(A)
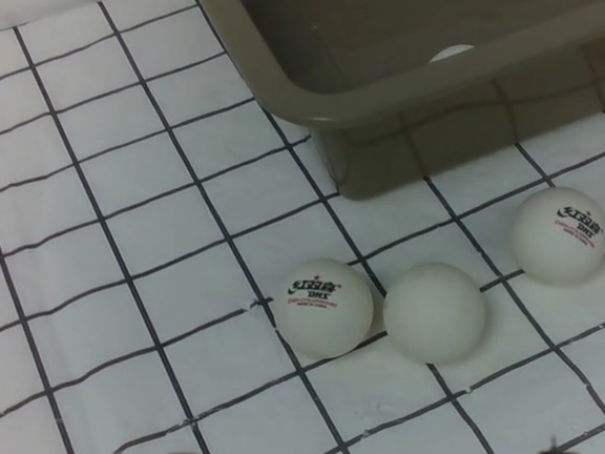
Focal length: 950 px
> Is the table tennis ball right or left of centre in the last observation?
Right
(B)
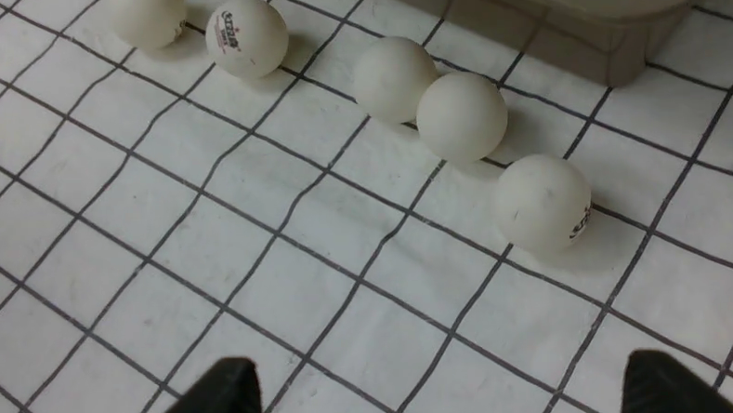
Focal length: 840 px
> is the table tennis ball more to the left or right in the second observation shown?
Right
